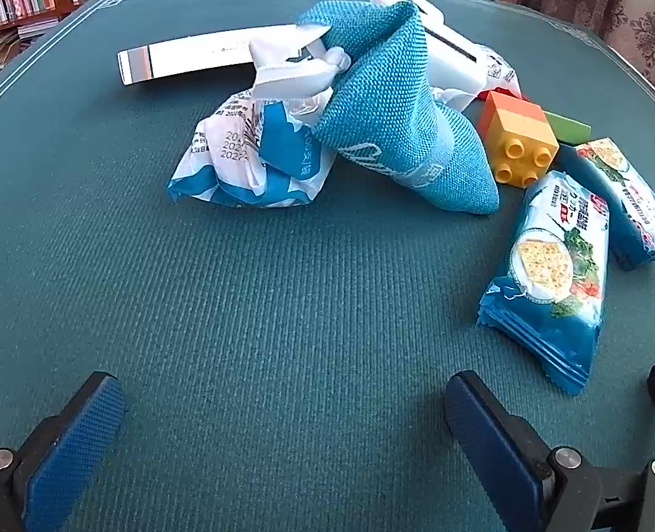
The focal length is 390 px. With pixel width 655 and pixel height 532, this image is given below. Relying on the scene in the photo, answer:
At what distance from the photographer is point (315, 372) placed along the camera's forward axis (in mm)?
118

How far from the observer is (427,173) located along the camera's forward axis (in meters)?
0.13

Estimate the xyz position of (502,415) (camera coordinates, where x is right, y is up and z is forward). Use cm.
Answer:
(4.4, -3.7, 8.6)

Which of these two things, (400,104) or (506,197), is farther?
(506,197)

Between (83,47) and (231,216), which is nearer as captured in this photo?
(231,216)

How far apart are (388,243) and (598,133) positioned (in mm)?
224

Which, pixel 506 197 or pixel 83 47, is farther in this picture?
pixel 83 47

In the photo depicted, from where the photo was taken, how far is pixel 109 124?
191 millimetres

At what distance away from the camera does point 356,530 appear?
90 mm

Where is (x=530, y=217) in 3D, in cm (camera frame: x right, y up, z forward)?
(8.1, 1.9, 14.0)

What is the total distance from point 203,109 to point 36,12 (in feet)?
5.52

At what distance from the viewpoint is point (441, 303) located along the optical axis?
0.14 m

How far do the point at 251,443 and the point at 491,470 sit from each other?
6.6cm

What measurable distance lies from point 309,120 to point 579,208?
12.3 cm

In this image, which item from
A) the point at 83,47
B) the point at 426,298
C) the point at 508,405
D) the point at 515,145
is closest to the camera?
the point at 508,405

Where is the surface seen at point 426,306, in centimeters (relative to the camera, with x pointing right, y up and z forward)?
(3.5, -1.4, 13.6)

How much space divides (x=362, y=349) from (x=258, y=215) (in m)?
0.07

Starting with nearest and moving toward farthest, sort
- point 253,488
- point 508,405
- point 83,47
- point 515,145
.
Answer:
point 253,488, point 508,405, point 515,145, point 83,47

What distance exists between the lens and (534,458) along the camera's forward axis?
69 millimetres

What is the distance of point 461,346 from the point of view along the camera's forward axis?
0.13 meters

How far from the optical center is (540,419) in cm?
11.2

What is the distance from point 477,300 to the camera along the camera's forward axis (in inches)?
5.48
